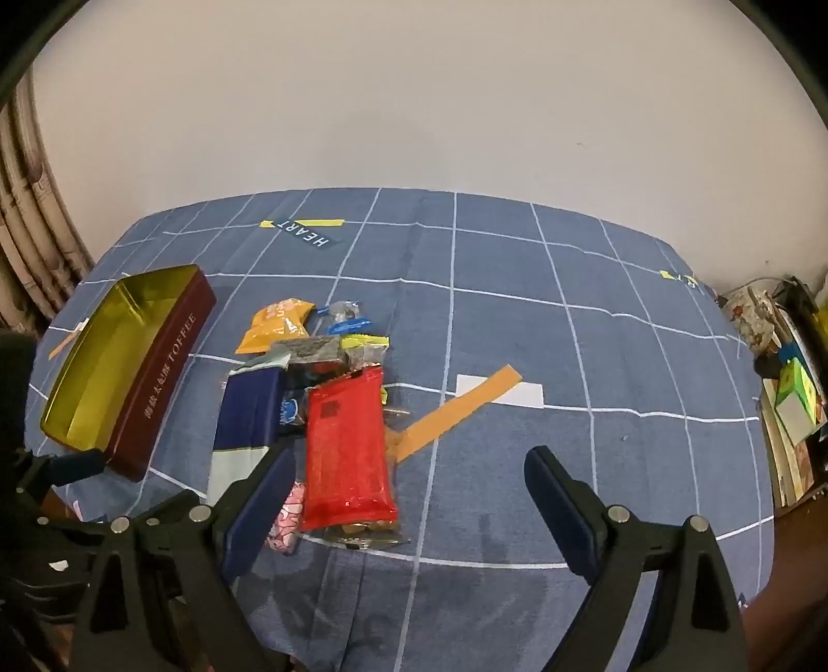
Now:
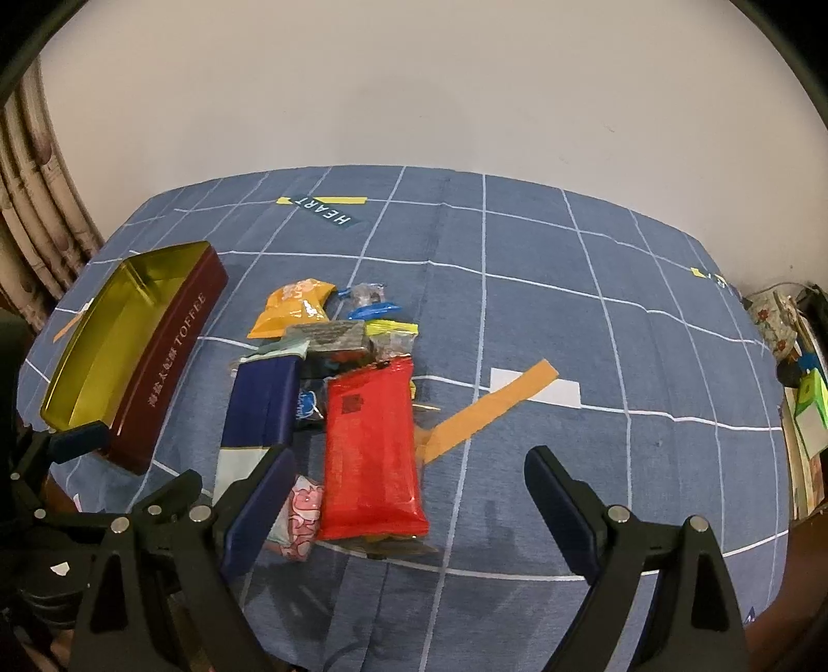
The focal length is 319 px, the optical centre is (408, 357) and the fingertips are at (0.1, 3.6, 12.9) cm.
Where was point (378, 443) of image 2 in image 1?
[354, 444]
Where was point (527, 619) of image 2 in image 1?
[503, 605]
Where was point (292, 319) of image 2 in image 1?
[276, 335]
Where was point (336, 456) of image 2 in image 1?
[316, 455]
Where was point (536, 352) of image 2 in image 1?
[502, 359]
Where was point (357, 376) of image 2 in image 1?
[334, 385]
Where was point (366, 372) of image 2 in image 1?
[342, 381]
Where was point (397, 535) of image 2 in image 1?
[373, 527]
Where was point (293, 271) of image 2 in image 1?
[276, 291]
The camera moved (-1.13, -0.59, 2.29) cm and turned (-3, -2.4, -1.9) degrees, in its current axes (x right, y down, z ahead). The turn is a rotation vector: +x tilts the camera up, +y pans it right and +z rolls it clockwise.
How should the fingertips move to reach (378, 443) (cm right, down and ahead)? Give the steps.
Same point in image 1: (354, 444)
Lens distortion: small
Corrected for the turn = (354, 444) rotated by (3, 2.4, 1.9) degrees = (366, 424)
Disparity in y = 424 - 443 = -19 px
Pixels from centre = 424 - 357 = 67 px
Depth = (focal length × move down - pixels from centre × move ahead) / disparity = (319 × (-0.59) - 67 × 2.29) / (-19) = (-188.21 - 153.43) / (-19) = -341.64 / (-19) = 18.0 cm
Right of the camera ≈ -1.7 cm
Down from the camera ≈ 5.0 cm
Offset = (right, down, depth) - fingertips = (-1.7, 5.0, 18.0) - (0.1, 3.6, 12.9) = (-1.8, 1.4, 5.1) cm
If I closed now, would that point be between the fingertips? no
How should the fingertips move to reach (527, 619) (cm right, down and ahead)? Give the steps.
Same point in image 1: (503, 605)
Lens distortion: too large to triangulate
Depth ≈ 13.3 cm
Right of the camera ≈ 7.1 cm
Down from the camera ≈ 15.8 cm
Offset = (right, down, depth) - fingertips = (7.1, 15.8, 13.3) - (0.1, 3.6, 12.9) = (7.0, 12.2, 0.4) cm
If I closed now, would that point be between the fingertips? no
